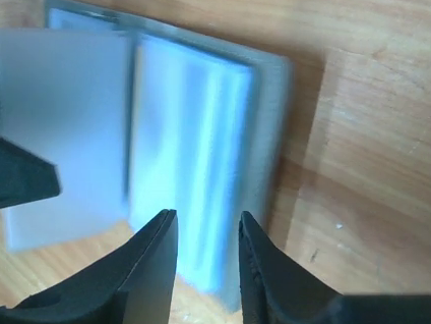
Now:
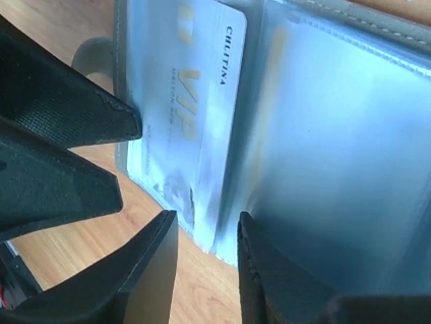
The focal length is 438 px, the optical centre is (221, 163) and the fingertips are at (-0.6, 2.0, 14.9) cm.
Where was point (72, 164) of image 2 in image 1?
[18, 155]
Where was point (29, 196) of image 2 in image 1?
out of view
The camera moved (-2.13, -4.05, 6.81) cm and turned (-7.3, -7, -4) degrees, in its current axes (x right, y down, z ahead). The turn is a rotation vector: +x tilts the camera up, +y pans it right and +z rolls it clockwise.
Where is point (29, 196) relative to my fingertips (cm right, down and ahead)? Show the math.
In image 1: out of view, so can't triangulate
Depth by eye ≈ 13.2 cm
Right of the camera = (x - centre x) × depth / focal length = (29 - 221) × 13.2 / 438 = -5.8 cm
Down from the camera = (y - centre y) × depth / focal length = (196 - 163) × 13.2 / 438 = 1.0 cm
Offset = (right, down, depth) - fingertips = (-5.8, 1.0, 13.2) - (-0.6, 2.0, 14.9) = (-5.2, -1.0, -1.7) cm
Between the fingers? no
